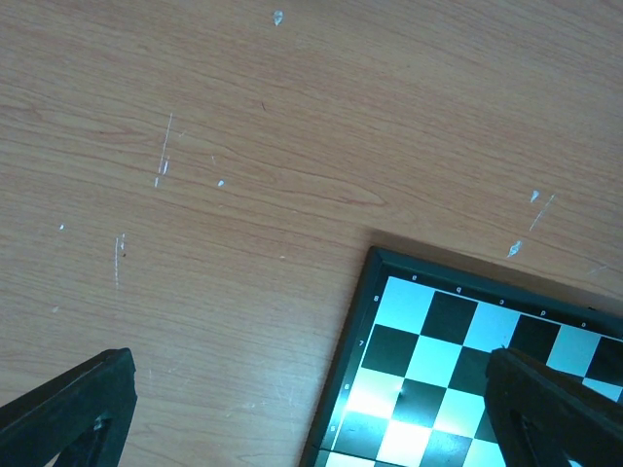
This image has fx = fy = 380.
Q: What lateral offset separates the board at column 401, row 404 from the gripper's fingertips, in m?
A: Right by 0.062 metres.
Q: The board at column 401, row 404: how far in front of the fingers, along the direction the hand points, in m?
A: 0.113 metres.
